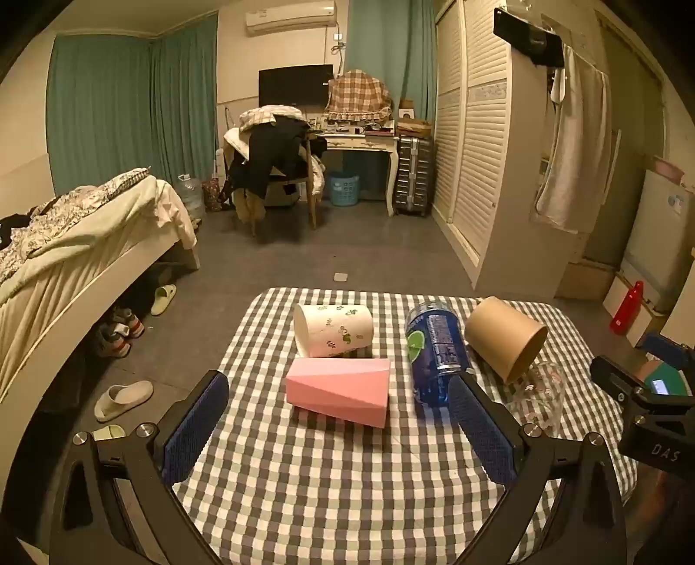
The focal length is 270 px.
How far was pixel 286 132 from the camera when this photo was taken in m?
1.26

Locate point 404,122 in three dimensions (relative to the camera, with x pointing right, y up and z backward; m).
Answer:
(0.567, 1.476, -1.853)

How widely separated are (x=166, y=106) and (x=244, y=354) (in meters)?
3.60

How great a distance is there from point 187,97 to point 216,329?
295.9cm

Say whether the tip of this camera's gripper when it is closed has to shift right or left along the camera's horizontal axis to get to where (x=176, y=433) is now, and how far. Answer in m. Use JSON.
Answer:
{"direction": "left", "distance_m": 0.050}

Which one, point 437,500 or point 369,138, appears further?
point 369,138

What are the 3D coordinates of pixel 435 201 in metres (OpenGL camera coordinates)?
(0.889, 0.882, -2.208)

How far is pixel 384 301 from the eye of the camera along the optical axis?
1.339 ft

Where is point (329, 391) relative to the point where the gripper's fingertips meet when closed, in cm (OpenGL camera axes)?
(-0.6, -4.7, -9.3)

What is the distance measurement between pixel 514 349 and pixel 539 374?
0.11 meters

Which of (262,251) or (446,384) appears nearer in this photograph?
(446,384)

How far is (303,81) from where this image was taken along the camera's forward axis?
1.91 meters

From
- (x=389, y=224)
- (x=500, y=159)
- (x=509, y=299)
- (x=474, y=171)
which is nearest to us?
(x=500, y=159)

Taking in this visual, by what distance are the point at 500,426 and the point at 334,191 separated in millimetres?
2526

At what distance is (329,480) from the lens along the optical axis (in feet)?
0.64

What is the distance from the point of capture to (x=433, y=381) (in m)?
0.23

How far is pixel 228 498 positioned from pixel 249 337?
21.0 centimetres

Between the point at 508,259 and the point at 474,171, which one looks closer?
the point at 508,259

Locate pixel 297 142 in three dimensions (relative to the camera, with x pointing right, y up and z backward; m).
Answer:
(-0.219, 0.861, -1.291)

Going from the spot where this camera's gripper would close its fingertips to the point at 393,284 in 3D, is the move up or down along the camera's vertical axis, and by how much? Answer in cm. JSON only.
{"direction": "up", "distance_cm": 10.7}

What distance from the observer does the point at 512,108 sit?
2.428ft

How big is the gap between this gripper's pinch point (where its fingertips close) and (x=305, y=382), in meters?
0.11

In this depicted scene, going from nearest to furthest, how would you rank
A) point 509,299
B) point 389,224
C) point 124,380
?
point 124,380 < point 509,299 < point 389,224

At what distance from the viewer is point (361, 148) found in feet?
6.30

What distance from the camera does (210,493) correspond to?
0.571 ft

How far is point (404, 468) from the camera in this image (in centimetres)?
20.4

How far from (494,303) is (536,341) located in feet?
0.26
